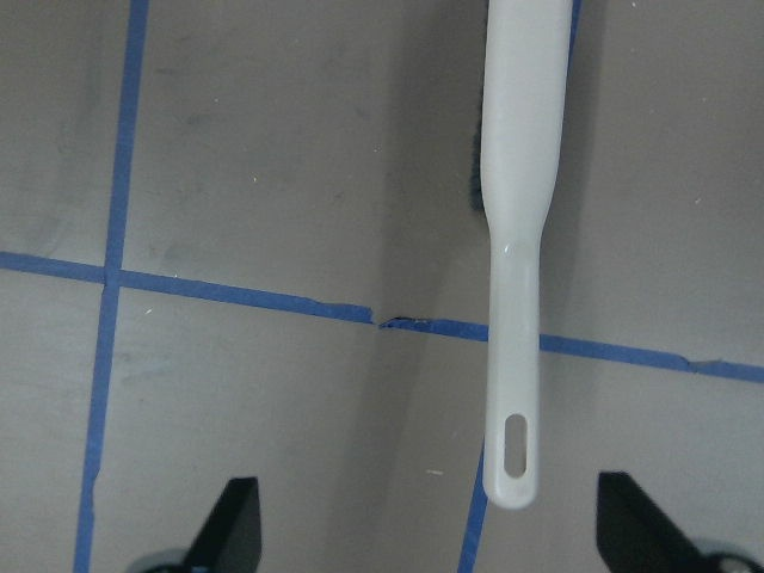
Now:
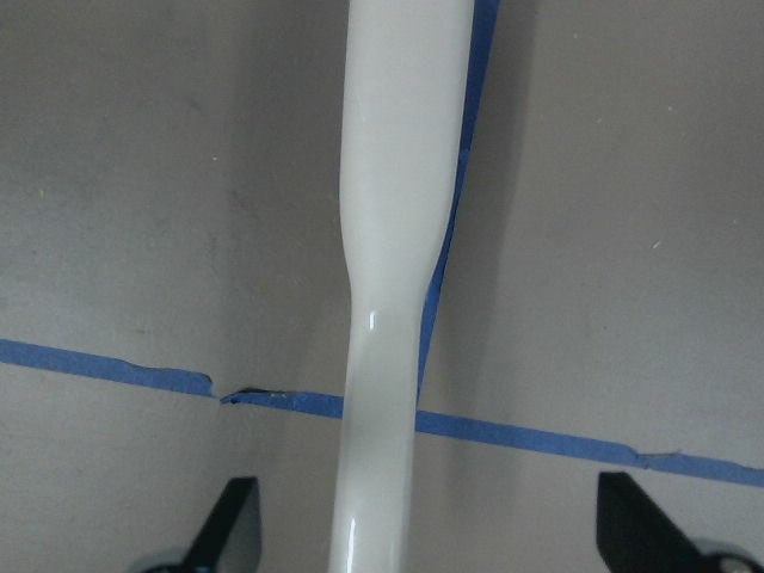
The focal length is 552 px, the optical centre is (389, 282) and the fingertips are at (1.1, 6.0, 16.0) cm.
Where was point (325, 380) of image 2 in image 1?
[454, 310]
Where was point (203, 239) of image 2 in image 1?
[366, 208]
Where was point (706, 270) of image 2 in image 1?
[736, 219]
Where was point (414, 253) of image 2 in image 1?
[536, 202]
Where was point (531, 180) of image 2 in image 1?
[602, 156]
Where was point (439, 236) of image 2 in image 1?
[551, 191]
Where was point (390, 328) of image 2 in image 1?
[522, 254]
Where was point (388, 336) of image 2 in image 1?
[520, 260]
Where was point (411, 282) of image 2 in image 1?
[534, 222]
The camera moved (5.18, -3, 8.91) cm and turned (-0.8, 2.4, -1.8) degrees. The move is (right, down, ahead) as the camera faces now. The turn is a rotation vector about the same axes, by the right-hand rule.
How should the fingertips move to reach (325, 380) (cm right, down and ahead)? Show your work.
In image 1: (454, 310)
Lens distortion: small
Without the rotation = (454, 310) rotated by (0.8, -2.4, 1.8) degrees = (430, 304)
Disparity in x = 430 - 325 = 105 px
Pixels from centre = 430 - 389 = 41 px
Depth = (focal length * move right - pixels from centre * move ahead) / disparity = (552 * 5.18 - 41 * 8.91) / 105 = (2859.36 - 365.31) / 105 = 2494.05 / 105 = 23.8 cm
Right of the camera = (x - centre x) * depth / focal length = (325 - 389) * 23.8 / 552 = -2.8 cm
Down from the camera = (y - centre y) * depth / focal length = (380 - 282) * 23.8 / 552 = 4.2 cm
From the fingertips = (right, down, depth) - fingertips = (-2.8, 4.2, 23.8) - (1.1, 6.0, 16.0) = (-3.9, -1.8, 7.8) cm
Between the fingers? no
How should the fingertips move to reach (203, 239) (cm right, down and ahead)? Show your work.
In image 1: (366, 208)
Lens distortion: small
Without the rotation = (366, 208) rotated by (0.8, -2.4, 1.8) degrees = (345, 199)
Disparity in x = 345 - 203 = 142 px
Pixels from centre = 345 - 389 = -44 px
Depth = (focal length * move right - pixels from centre * move ahead) / disparity = (552 * 5.18 - (-44) * 8.91) / 142 = (2859.36 - (-392.04)) / 142 = 3251.4 / 142 = 22.9 cm
Right of the camera = (x - centre x) * depth / focal length = (203 - 389) * 22.9 / 552 = -7.7 cm
Down from the camera = (y - centre y) * depth / focal length = (239 - 282) * 22.9 / 552 = -1.8 cm
From the fingertips = (right, down, depth) - fingertips = (-7.7, -1.8, 22.9) - (1.1, 6.0, 16.0) = (-8.8, -7.8, 6.9) cm
Between the fingers? no
